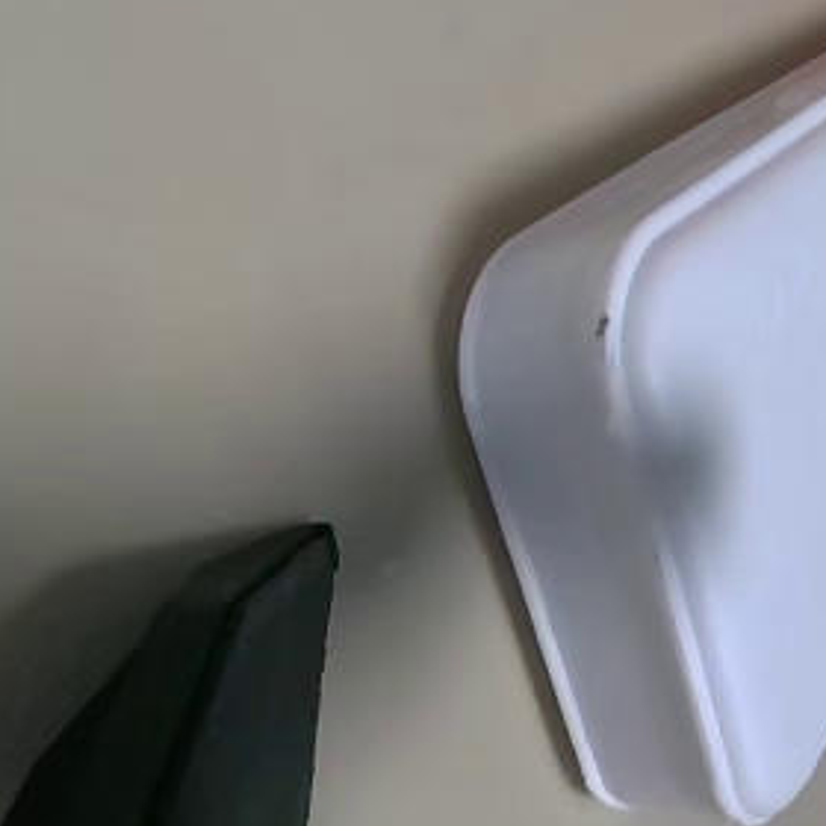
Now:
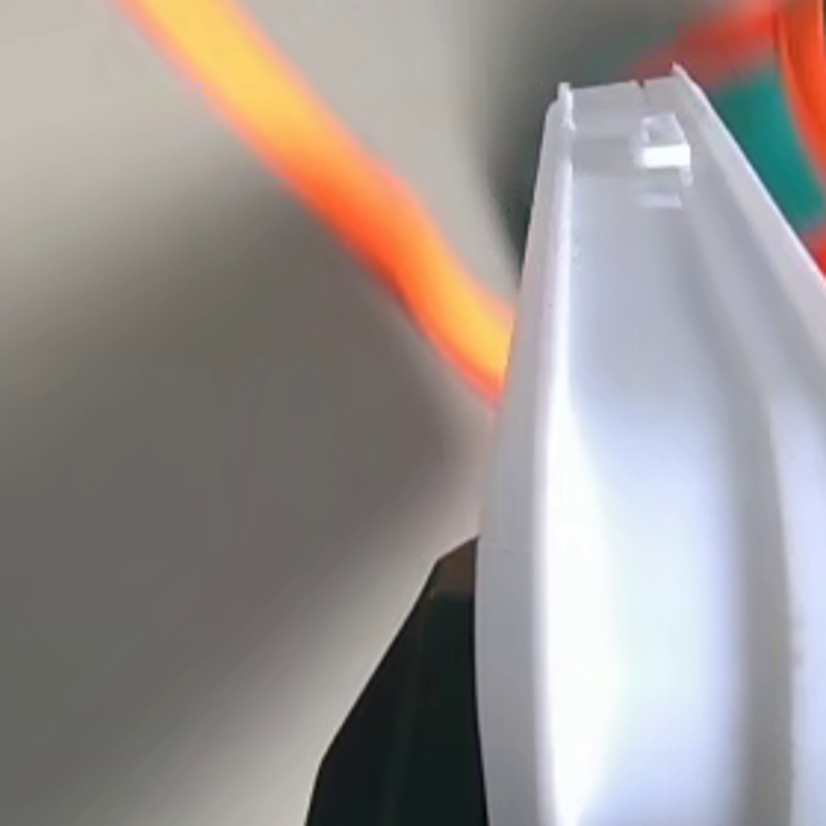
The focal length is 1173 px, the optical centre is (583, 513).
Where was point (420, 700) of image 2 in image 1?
on the gripper
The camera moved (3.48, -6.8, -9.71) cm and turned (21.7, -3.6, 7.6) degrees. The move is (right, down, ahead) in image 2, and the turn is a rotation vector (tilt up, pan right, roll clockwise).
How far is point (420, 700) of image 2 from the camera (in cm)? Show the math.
Match in image 1: it moves with the camera, so can't triangulate
Depth ≈ 8.9 cm
